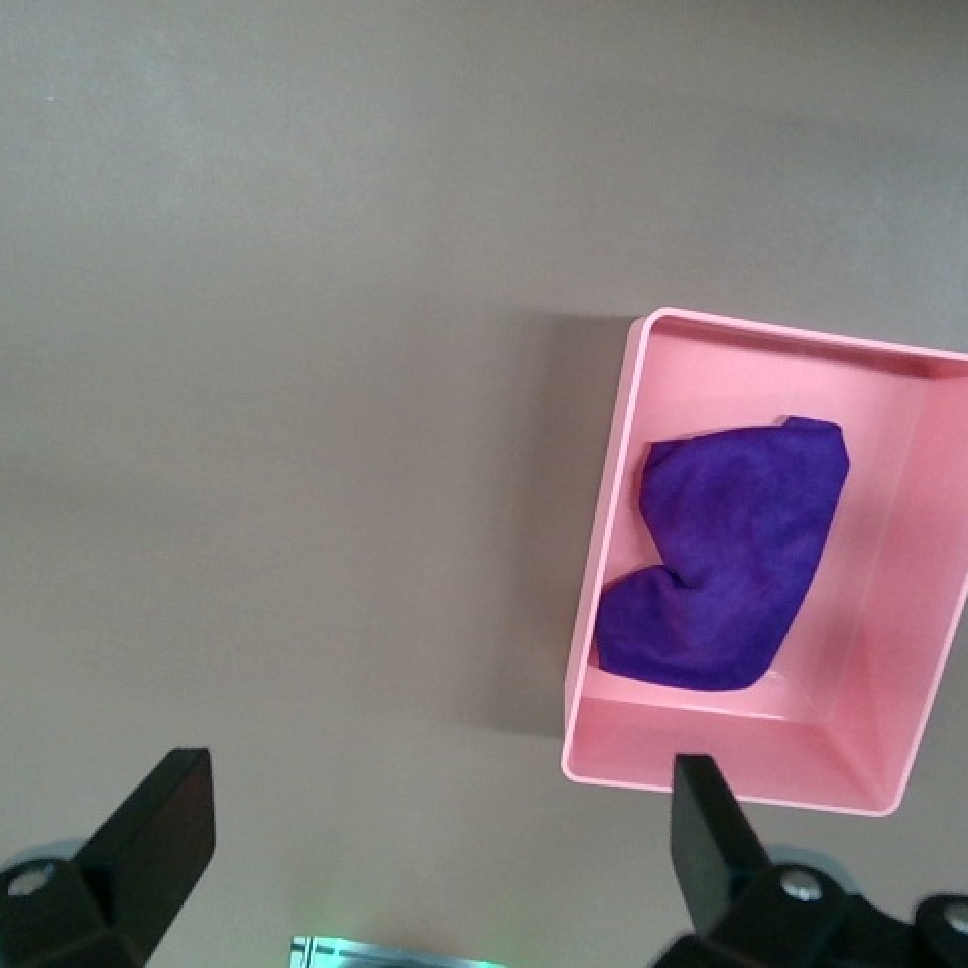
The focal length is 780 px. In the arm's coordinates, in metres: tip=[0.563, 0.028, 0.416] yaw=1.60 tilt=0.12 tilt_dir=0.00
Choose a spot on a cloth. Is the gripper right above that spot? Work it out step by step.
Cloth: at (737, 503)
Spot straight below the gripper: (484, 435)
Error right in the image ≈ 0.180 m
Error up in the image ≈ -0.045 m
Image right, in the arm's axes = (cos(yaw), sin(yaw)) = (cos(1.60), sin(1.60)) = (-0.029, 1.000)
Image up, in the arm's axes = (-sin(yaw), cos(yaw)) = (-1.000, -0.029)
Move = error right × image right + error up × image up = 0.180 × (-0.029, 1.000) + (-0.045) × (-1.000, -0.029) = (0.040, 0.181) m
Goal = tip + move = (0.563, 0.028) + (0.040, 0.181) = (0.603, 0.209) m
Length of the move = √(0.040² + 0.181²) = 0.185 m
Lined up (within 0.02 m)? 0.185 ≥ 0.02, so no
